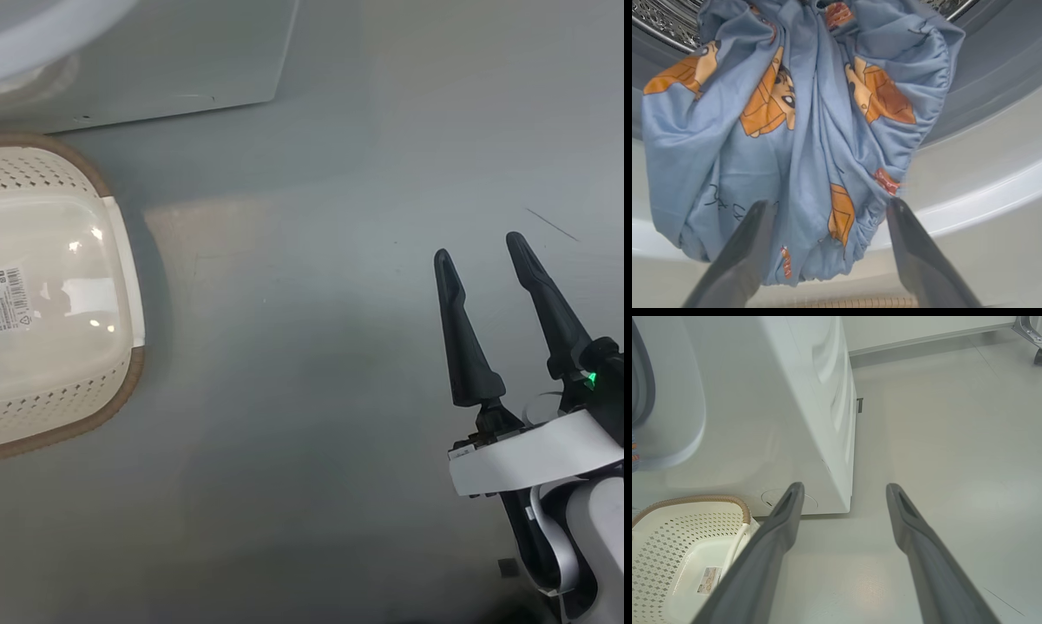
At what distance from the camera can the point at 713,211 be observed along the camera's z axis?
126 millimetres

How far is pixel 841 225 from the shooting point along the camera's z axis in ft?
0.46

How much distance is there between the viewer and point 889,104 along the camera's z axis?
141mm

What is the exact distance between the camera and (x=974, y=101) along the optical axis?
17.5 centimetres

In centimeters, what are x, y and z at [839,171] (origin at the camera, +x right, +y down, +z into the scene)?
(0.1, 0.8, 13.4)

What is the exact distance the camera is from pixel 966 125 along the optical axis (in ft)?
0.59

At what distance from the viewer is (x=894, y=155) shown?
5.40 inches

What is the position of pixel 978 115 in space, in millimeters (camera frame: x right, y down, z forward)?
(83, -22, 177)

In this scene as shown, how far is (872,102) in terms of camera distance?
0.461 feet

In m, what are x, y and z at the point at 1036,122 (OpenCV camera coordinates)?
(0.118, -0.018, 0.179)

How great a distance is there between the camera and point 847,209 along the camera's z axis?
5.43 inches

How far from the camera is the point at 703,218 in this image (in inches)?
4.91

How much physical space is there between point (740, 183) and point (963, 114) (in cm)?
13.2

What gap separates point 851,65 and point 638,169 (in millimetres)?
136
